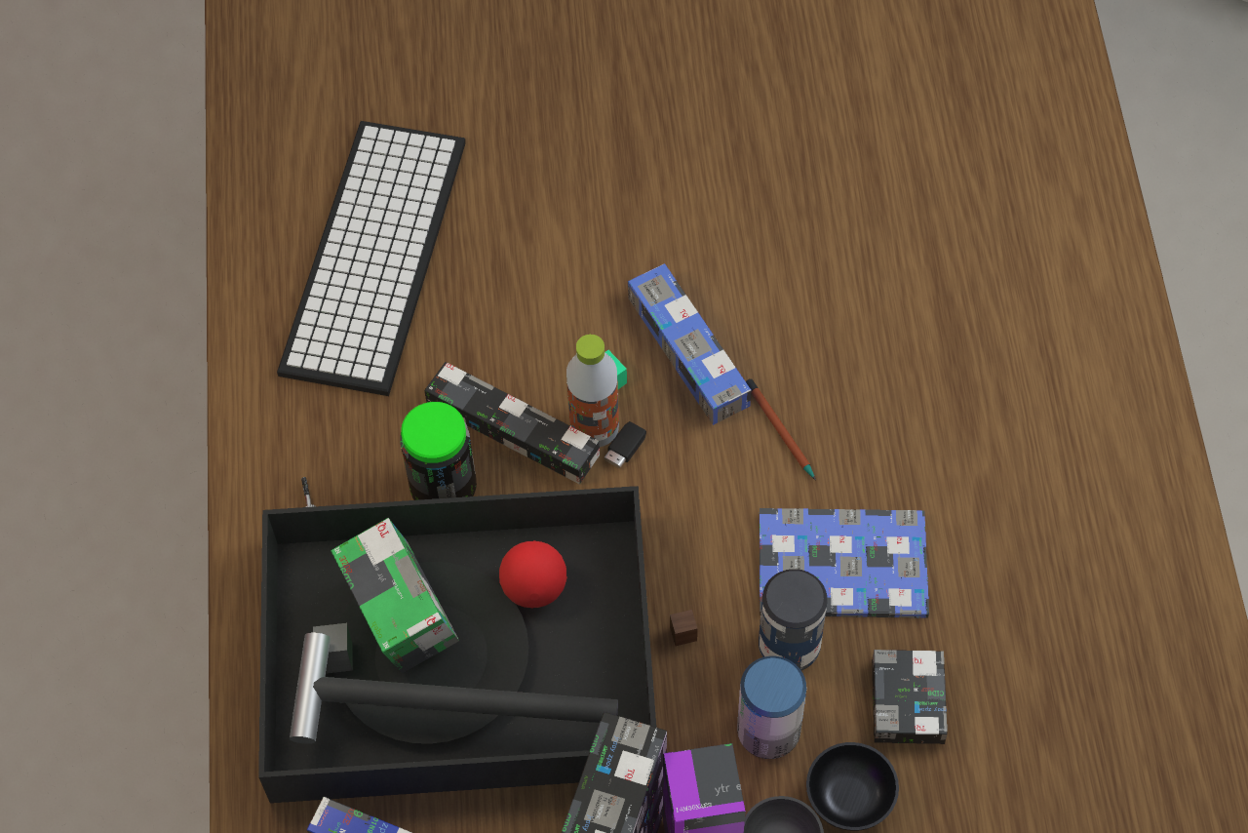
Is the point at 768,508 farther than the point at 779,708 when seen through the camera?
Yes

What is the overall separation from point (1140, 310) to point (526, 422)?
0.717 m

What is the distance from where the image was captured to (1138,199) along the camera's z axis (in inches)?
106.80

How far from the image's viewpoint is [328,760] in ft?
7.817

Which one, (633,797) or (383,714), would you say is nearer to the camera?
(633,797)

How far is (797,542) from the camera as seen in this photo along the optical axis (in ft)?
8.162

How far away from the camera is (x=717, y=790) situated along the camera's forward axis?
2.160 m

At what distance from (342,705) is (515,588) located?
21.8 centimetres

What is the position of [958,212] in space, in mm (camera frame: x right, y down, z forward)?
(394, -240, 2708)

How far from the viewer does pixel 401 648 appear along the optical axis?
2360mm

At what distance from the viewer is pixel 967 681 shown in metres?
2.418

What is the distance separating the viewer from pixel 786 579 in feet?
7.690

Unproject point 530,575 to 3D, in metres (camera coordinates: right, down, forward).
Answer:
(-0.097, 0.166, 2.407)

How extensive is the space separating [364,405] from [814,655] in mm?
587

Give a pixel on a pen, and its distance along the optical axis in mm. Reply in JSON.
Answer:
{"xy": [780, 427], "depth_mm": 2559}

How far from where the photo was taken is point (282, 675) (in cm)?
243.0

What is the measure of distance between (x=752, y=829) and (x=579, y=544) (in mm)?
372

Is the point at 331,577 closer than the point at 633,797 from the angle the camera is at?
No

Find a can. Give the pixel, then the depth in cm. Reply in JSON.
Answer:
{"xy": [771, 707], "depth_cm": 227.6}
